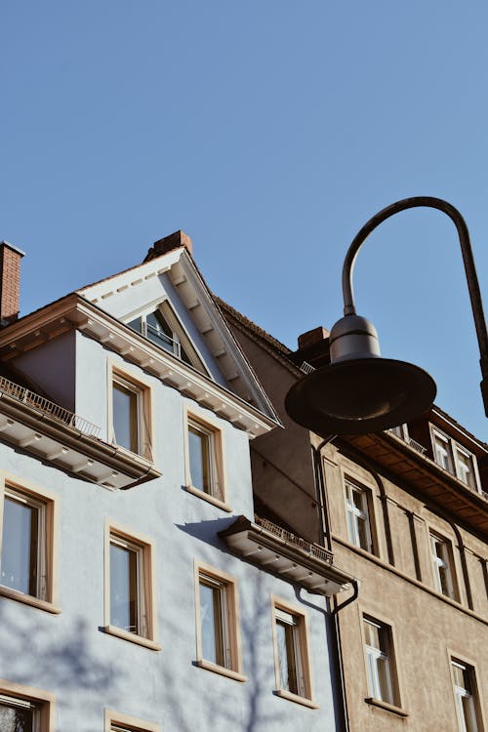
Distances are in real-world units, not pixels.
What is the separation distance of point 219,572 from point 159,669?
3.11 meters

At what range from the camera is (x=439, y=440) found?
3369cm

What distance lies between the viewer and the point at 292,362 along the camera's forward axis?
2914 cm

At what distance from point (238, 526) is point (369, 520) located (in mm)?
6883

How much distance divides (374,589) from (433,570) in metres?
3.83

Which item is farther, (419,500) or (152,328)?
(419,500)

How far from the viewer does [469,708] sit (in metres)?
29.5

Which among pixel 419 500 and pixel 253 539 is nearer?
pixel 253 539

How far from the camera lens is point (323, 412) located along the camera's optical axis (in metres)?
8.98

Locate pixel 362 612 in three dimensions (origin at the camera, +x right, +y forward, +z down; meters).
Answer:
(2.66, 26.31, 5.52)

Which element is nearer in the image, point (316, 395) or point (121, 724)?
point (316, 395)

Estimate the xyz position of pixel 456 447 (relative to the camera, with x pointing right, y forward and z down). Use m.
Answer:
(6.23, 34.47, 2.39)

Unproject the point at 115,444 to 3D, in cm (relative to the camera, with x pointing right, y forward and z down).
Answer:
(-234, 2139, 143)

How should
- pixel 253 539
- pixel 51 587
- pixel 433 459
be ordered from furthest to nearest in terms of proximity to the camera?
pixel 433 459, pixel 253 539, pixel 51 587

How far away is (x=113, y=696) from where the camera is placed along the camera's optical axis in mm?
18547

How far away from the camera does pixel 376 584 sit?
27.4 metres

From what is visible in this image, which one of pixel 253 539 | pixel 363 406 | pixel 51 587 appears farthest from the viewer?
pixel 253 539

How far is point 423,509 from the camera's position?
31.2m

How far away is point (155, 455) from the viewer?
22.2 metres

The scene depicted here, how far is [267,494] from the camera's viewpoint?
27.8 m

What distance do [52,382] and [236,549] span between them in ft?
16.5

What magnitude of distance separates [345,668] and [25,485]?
955 cm

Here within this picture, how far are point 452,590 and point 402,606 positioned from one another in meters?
3.77
